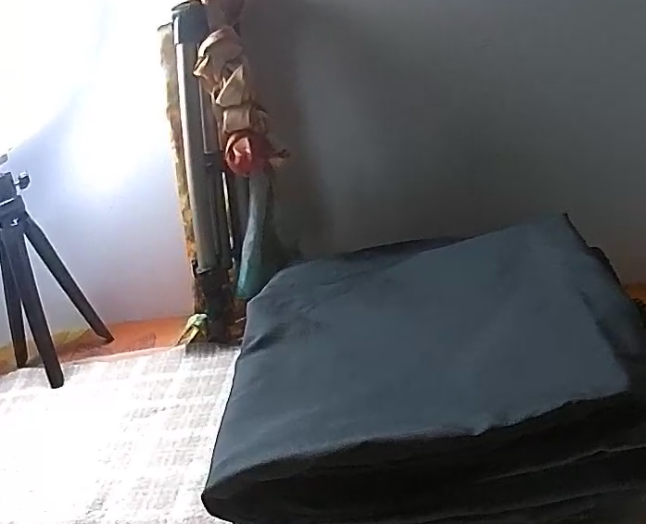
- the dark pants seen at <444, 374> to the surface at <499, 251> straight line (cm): 13.2
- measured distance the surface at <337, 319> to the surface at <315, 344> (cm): 2.8
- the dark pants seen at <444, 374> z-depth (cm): 26.5
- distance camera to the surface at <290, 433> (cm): 24.9
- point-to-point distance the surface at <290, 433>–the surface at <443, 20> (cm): 37.4
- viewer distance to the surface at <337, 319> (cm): 35.0
